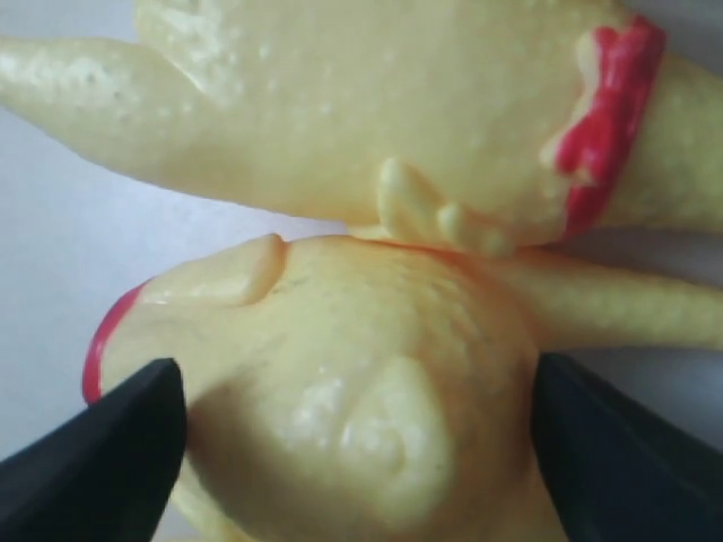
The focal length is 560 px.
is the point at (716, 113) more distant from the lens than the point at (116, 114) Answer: no
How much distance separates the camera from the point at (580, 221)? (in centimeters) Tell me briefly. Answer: Close to 11.5 centimetres.
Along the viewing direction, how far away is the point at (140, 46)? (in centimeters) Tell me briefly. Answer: Looks like 12.7 centimetres.
